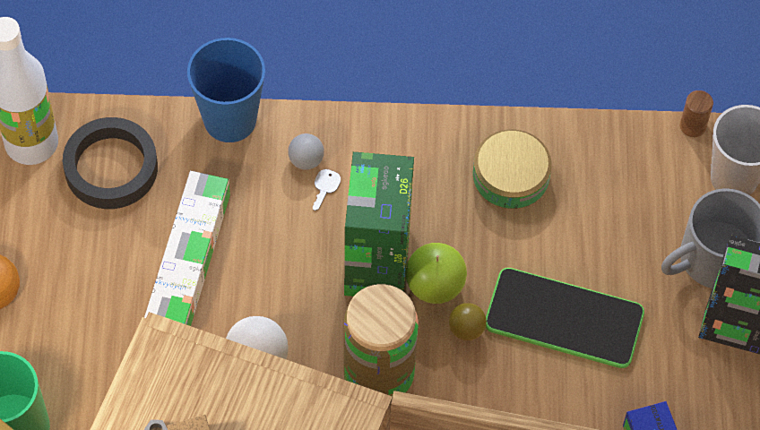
Operator: Tell me how far into the scene point x=297, y=425 sits, measured from the camera. Use centimeters. Just the number.
Robot: 213
Operator: Tell me how far into the scene the cylinder at x=696, y=113 sits, measured from the camera. Use centimeters. Just the number.
Robot: 248
Operator: Tell me how far into the scene the bottle at x=23, y=100 sits, measured from the camera. Use centimeters. Just the number.
Robot: 238
Operator: Tell me how far into the scene the ball at x=467, y=322 sits, measured from the camera. Use centimeters. Just the number.
Robot: 238
Operator: Tell me how far into the scene point x=82, y=133 sits, measured from the camera. Use centimeters. Just the number.
Robot: 249
Operator: Tell me how far into the scene point x=384, y=253 sits, measured from the camera. Use centimeters. Just the number.
Robot: 233
Operator: Check: point x=535, y=321 nearer than 500 cm to camera? Answer yes or no.
Robot: Yes.
Operator: Give an estimate of the distance between the bottle at x=23, y=100 and point x=82, y=133. Use centimeters. Just the number.
Robot: 12
